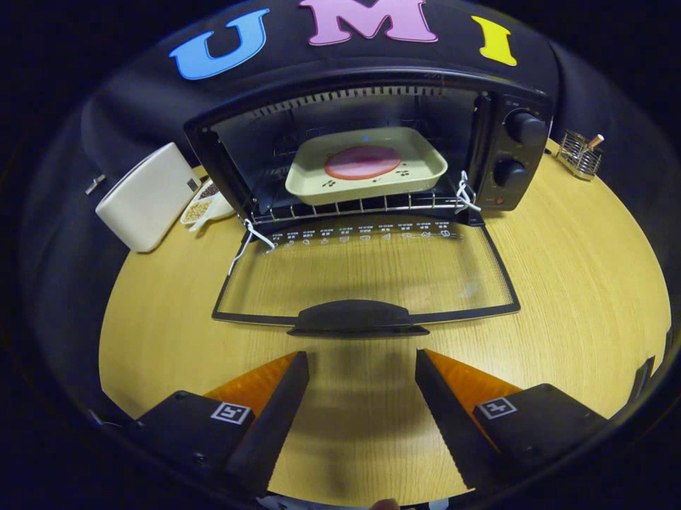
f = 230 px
**dist the surface at (526, 250) to the black toaster oven at (506, 153) in cm?**
11.7

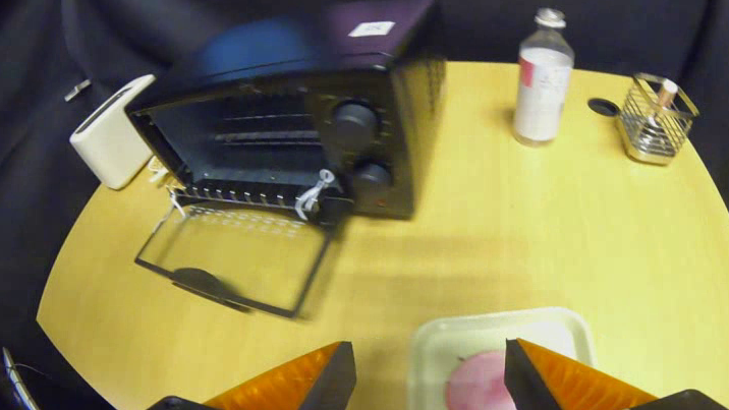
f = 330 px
**dist the surface at (351, 275) to the surface at (482, 48) in cm?**
61.0

